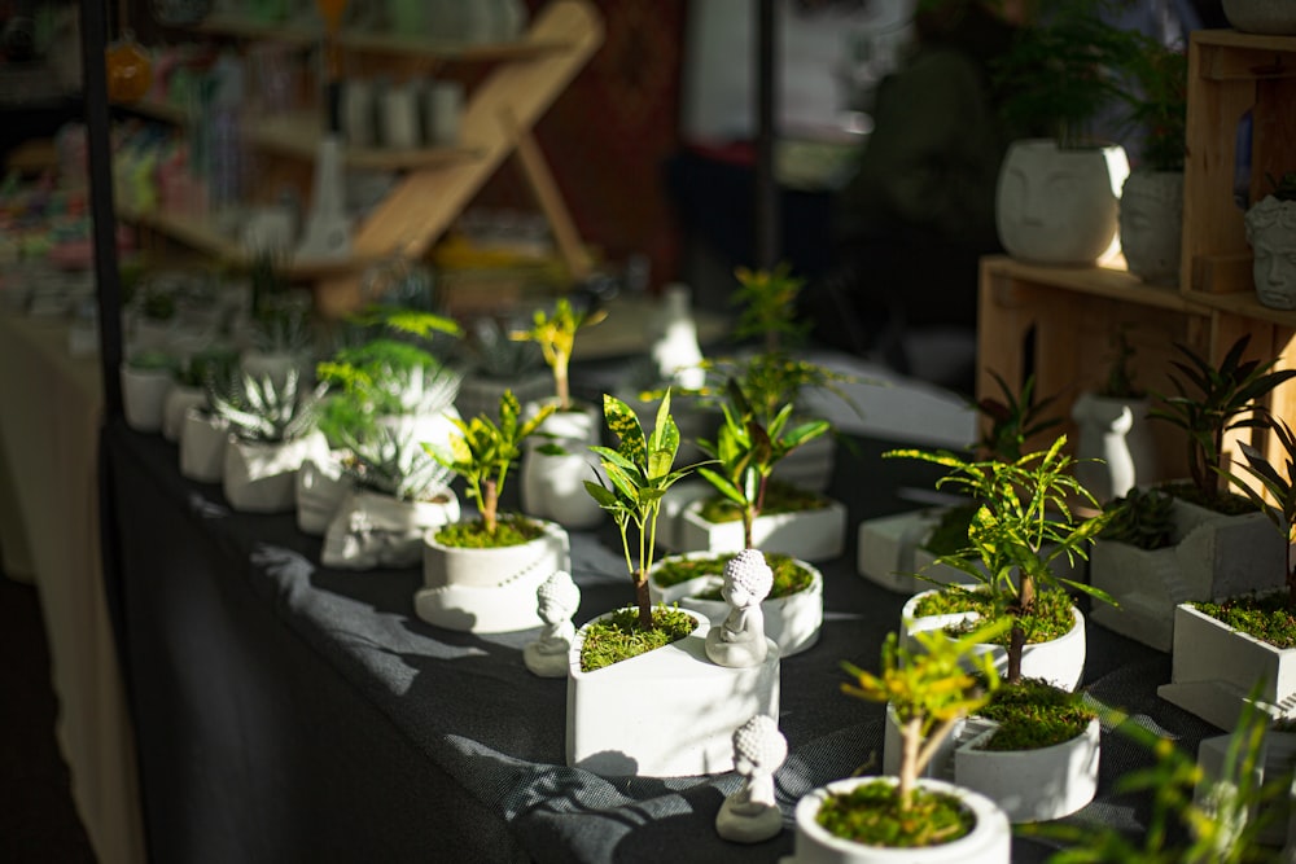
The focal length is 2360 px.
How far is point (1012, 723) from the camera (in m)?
1.286
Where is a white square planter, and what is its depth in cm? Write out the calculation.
Location: (662, 709)
Endpoints: (567, 727), (776, 691)
Size in pixels = √((776 - 567)² + (727 - 691)²) = 212 px
Physical size ≈ 12.0 cm
Distance = focal length · physical size / size in pixels = 2360 · 12.0 / 212 = 133.6 cm
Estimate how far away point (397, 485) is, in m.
1.664
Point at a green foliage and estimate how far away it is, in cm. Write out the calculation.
Location: (636, 483)
Endpoints: (629, 406), (642, 626)
Size in pixels = √((642 - 629)² + (626 - 406)²) = 220 px
Physical size ≈ 13.2 cm
Distance = focal length · physical size / size in pixels = 2360 · 13.2 / 220 = 141.6 cm
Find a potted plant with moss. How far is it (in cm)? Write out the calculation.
Location: (652, 640)
Endpoints: (626, 404), (668, 775)
Size in pixels = √((668 - 626)² + (775 - 404)²) = 373 px
Physical size ≈ 21.1 cm
Distance = focal length · physical size / size in pixels = 2360 · 21.1 / 373 = 133.5 cm
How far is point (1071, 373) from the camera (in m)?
1.845
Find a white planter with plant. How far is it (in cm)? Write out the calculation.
Location: (776, 608)
Endpoints: (649, 573), (822, 615)
Size in pixels = √((822 - 649)² + (615 - 573)²) = 178 px
Physical size ≈ 11.3 cm
Distance = focal length · physical size / size in pixels = 2360 · 11.3 / 178 = 149.8 cm
